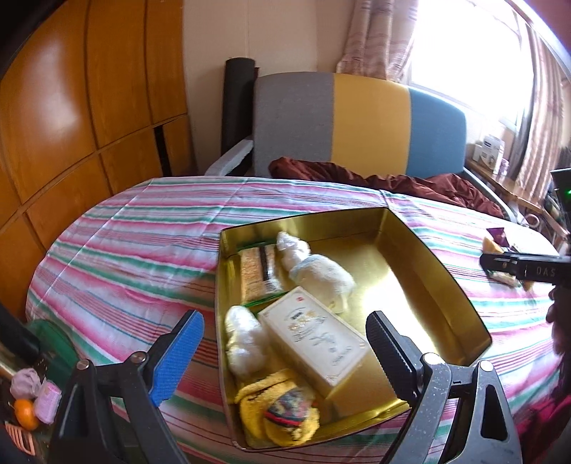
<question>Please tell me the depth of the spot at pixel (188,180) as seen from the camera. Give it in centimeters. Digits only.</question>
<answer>57.8</answer>
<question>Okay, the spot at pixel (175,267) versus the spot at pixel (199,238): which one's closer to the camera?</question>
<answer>spot at pixel (175,267)</answer>
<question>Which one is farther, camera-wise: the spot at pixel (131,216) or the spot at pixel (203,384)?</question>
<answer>spot at pixel (131,216)</answer>
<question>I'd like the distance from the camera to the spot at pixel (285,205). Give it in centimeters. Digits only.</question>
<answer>44.6</answer>
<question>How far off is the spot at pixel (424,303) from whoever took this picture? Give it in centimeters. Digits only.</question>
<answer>25.1</answer>
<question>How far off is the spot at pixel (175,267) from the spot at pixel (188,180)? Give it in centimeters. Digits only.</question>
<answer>36.2</answer>
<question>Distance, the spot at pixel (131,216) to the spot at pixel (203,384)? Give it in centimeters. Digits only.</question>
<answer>46.2</answer>
